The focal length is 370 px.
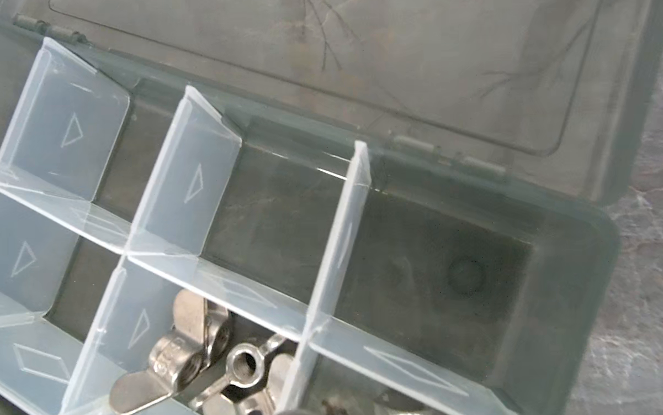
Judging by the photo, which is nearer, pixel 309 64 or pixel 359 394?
pixel 359 394

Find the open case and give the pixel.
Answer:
(578, 339)

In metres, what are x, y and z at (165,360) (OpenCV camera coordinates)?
(-0.069, 0.059, 0.147)

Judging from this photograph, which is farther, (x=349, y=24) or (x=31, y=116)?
(x=349, y=24)

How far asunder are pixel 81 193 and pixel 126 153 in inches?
1.21

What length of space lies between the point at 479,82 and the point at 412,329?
0.11m

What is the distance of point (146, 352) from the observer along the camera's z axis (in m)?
0.16

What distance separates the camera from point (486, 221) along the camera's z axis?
16.3cm

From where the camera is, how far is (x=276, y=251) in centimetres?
17.7

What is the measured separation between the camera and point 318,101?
0.610 ft

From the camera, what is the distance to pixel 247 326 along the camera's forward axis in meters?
0.17

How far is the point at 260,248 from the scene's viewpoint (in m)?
0.18

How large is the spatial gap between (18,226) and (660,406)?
0.28m

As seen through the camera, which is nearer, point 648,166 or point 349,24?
point 648,166

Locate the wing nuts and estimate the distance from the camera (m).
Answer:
(189, 361), 0.148 m

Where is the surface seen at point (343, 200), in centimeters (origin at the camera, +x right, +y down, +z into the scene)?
(0.3, -0.2, 11.9)

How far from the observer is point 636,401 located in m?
0.15

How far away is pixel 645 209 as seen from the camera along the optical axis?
0.533ft
